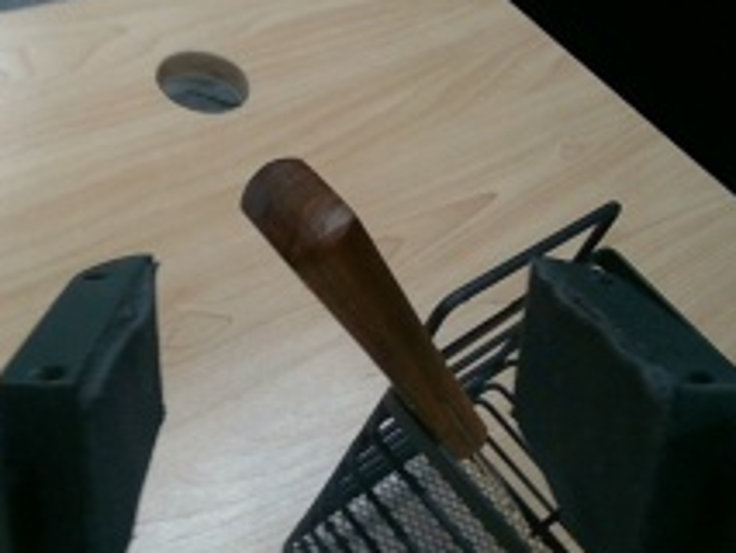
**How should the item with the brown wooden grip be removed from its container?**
It should be grasped firmly by the wooden grip and lifted out slowly so that it does not catch on the wires.

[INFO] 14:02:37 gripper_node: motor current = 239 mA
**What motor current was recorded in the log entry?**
239 mA

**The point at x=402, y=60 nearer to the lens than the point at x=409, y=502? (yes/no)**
no

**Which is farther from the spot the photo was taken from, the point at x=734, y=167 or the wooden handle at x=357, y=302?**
the point at x=734, y=167

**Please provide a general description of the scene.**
A black wire basket containing an object with a brown wooden handle rests on a light wood-grain surface. Two dark gripper jaws are visible at the left and right of the view, and there is a round hole in the surface near the top.

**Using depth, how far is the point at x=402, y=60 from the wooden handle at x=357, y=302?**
38.1 centimeters

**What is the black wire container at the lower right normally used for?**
Holding or storing items

